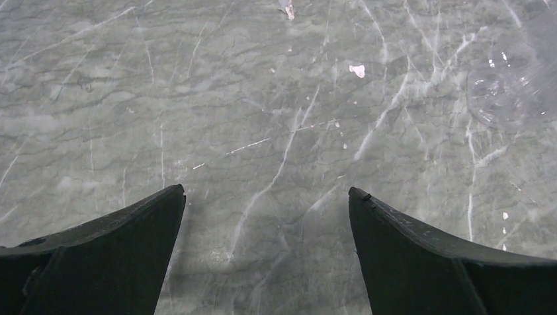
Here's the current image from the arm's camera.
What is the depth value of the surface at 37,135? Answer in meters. roughly 0.17 m
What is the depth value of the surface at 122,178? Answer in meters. roughly 0.17 m
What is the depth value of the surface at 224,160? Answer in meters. roughly 0.18 m
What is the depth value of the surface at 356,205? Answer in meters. roughly 0.13 m
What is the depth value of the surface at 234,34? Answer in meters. roughly 0.21 m
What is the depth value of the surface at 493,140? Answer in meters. roughly 0.20 m
